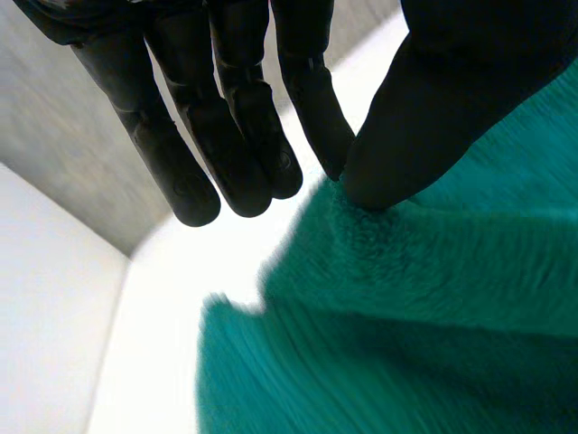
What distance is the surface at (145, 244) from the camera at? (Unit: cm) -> 56.2 cm
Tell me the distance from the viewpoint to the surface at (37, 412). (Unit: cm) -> 27.5 cm
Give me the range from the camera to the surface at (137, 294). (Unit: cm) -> 43.2 cm
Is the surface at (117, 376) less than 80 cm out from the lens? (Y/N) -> Y
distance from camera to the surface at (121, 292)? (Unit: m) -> 0.481 m
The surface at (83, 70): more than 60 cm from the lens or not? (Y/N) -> N
